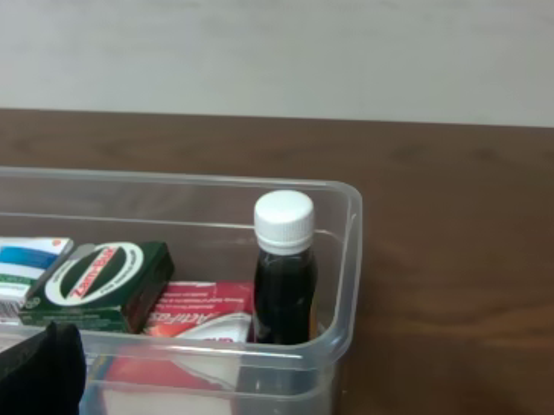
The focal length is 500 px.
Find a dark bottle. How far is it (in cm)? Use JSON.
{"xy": [286, 277], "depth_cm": 24.7}
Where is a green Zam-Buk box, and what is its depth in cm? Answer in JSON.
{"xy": [99, 292], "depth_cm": 27.1}
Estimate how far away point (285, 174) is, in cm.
50.7
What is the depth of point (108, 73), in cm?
61.1
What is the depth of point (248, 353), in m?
0.195
